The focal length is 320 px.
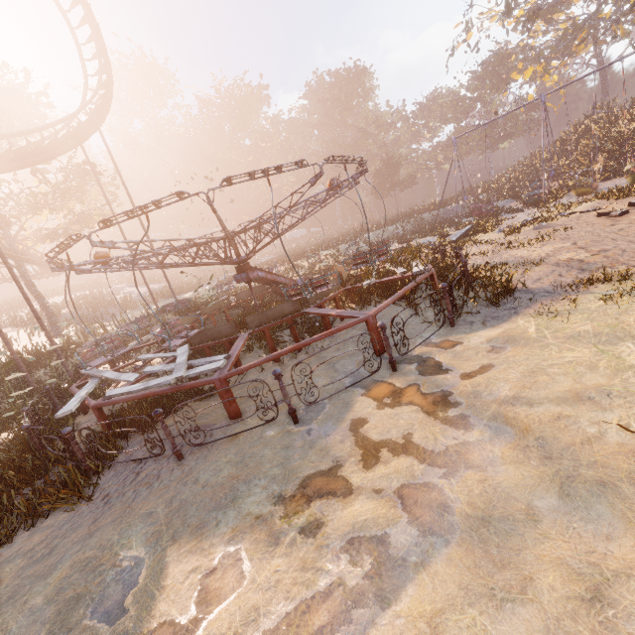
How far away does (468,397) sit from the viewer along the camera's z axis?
4.45 meters

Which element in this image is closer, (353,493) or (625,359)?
(353,493)

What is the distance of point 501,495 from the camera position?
293 centimetres

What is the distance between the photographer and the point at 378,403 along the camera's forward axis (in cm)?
504

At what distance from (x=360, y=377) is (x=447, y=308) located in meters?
2.44

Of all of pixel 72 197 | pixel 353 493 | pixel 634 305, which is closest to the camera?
pixel 353 493

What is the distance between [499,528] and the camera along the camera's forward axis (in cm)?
266

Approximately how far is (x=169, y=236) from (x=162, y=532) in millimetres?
69632

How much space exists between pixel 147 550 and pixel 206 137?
248 feet

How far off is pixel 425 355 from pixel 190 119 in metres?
77.3

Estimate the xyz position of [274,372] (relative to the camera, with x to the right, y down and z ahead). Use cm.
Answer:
(-67, 86, 496)

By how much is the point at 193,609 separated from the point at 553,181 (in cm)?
3949

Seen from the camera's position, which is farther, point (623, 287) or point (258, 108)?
point (258, 108)

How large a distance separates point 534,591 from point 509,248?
35.1 feet

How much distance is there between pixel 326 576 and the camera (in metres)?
2.74

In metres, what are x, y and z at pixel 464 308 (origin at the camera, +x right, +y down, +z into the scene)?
(3.41, -0.22, 7.36)

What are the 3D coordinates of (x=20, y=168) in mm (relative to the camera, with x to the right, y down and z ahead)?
(-13520, -6794, 14445)

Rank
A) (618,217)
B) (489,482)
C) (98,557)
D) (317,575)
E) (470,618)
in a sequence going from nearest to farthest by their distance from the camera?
(470,618) → (317,575) → (489,482) → (98,557) → (618,217)

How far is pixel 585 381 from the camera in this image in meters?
3.82

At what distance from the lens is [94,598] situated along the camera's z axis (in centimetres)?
329

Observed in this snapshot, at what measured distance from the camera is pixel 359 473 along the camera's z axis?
3.76 m

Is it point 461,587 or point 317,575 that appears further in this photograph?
point 317,575

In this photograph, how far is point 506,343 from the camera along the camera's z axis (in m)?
5.41
